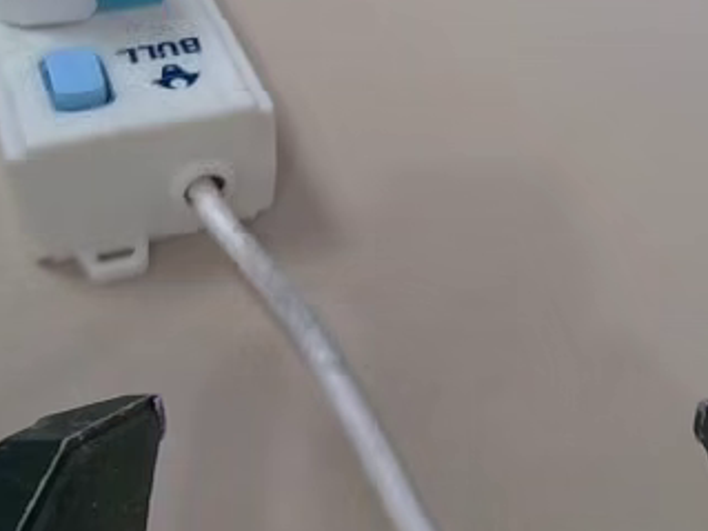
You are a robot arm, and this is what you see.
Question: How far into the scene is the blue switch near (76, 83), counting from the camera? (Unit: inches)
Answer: About 7.6 in

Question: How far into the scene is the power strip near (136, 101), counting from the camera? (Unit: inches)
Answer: About 7.8 in

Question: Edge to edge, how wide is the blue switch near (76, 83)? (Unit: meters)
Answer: About 0.013 m

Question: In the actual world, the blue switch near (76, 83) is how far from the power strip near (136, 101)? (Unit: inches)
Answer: About 0.5 in

